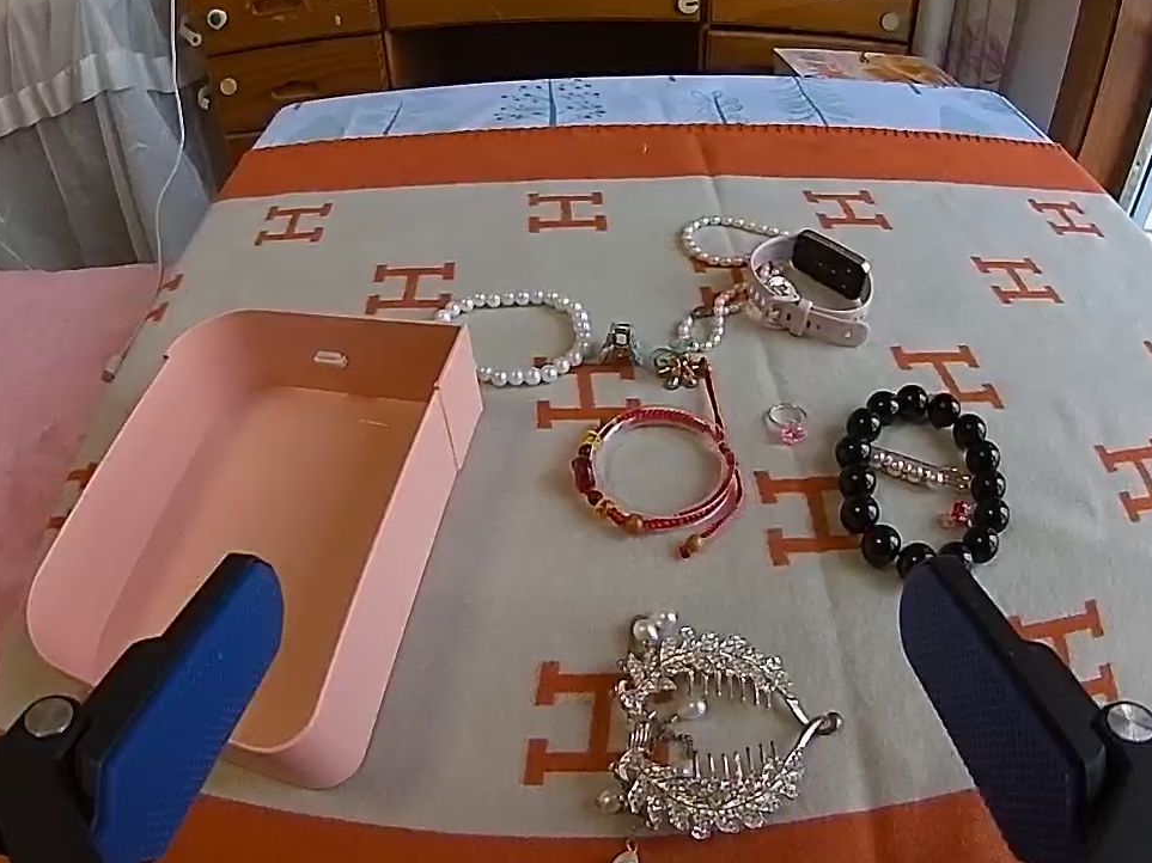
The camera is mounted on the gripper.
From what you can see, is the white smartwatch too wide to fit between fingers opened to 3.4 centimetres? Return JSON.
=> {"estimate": true}
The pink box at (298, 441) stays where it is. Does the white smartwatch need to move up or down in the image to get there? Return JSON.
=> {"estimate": "down"}
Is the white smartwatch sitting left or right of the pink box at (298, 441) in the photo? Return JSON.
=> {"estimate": "right"}
